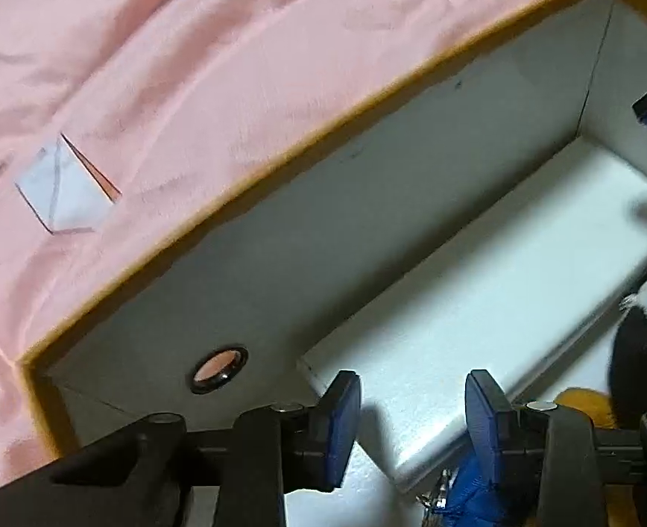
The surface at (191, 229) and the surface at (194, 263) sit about one centimetre from each other.
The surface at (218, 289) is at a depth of fourteen centimetres.
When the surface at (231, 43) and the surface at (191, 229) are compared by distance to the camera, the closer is the surface at (191, 229).
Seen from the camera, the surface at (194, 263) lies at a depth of thirteen centimetres.
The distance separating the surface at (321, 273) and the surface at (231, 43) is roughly nineteen centimetres.
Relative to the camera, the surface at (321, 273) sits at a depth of seventeen centimetres.
